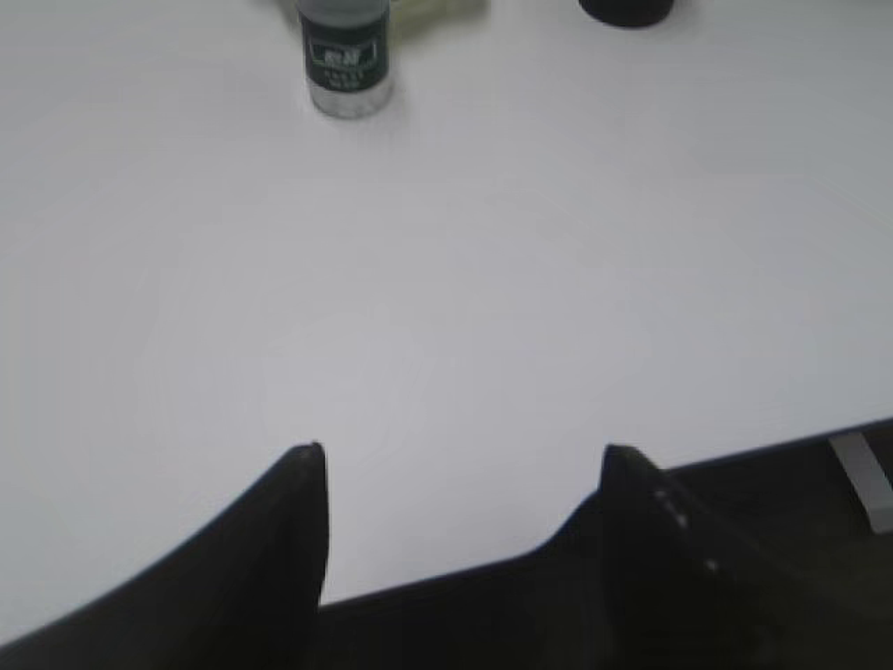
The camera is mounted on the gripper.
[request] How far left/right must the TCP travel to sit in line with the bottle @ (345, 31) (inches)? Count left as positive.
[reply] 2.6
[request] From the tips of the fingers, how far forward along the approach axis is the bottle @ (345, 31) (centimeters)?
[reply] 35.4
